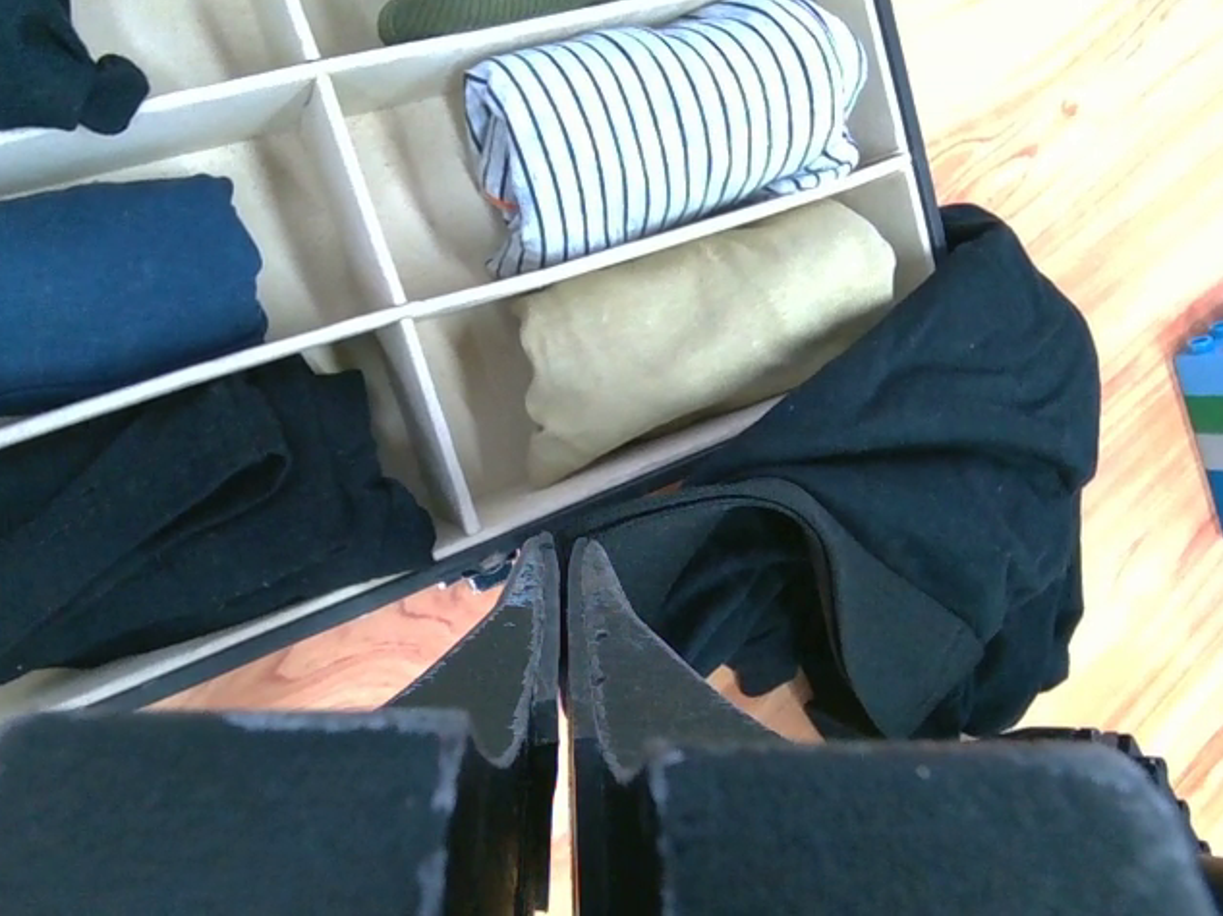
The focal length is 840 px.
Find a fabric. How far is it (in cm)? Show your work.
Location: (640, 124)
Edge pixels: (476, 173), (864, 74)
Apparent size = sqrt((864 - 476)**2 + (173 - 74)**2) = 400 px
Physical size ~ 10.8 cm
Depth = focal length * physical size / apparent size = 840 * 10.8 / 400 = 22.7 cm
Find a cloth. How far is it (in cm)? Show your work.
Location: (201, 509)
Edge pixels: (120, 412), (189, 637)
Apparent size = sqrt((189 - 120)**2 + (637 - 412)**2) = 235 px
Physical size ~ 5.3 cm
Depth = focal length * physical size / apparent size = 840 * 5.3 / 235 = 18.9 cm
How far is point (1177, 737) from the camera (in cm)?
38.9
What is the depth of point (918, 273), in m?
0.259
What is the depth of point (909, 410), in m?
0.236
